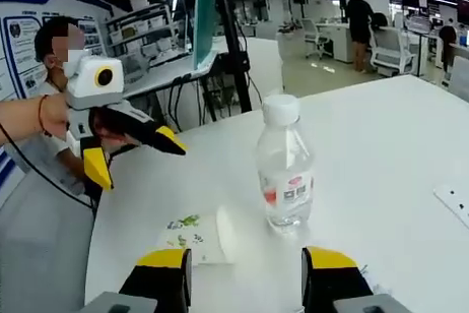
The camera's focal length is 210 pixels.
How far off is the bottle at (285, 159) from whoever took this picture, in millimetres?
Around 188 millimetres.

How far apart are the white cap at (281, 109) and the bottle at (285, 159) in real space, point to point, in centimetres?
Around 4.5 centimetres.

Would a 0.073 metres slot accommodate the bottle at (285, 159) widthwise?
Yes.

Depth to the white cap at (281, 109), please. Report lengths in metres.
Around 0.171 metres.

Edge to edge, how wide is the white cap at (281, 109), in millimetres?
Around 30 millimetres.

